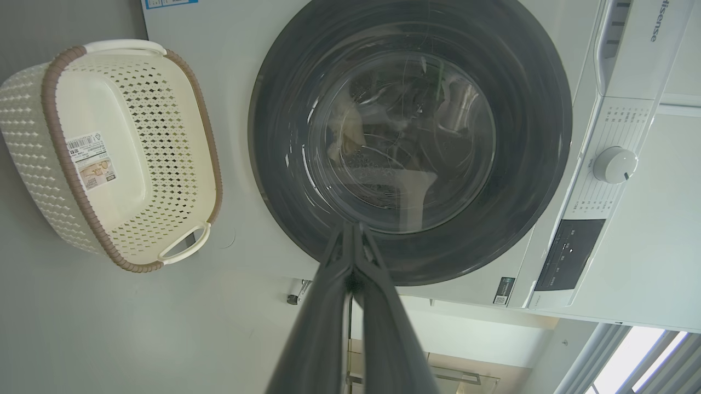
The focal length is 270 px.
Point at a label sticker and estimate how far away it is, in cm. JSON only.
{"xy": [91, 159], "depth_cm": 39.6}
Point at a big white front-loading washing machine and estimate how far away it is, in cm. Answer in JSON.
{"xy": [439, 119], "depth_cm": 42.0}
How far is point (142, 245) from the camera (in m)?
0.40
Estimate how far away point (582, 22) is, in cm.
29.8
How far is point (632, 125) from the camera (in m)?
0.33
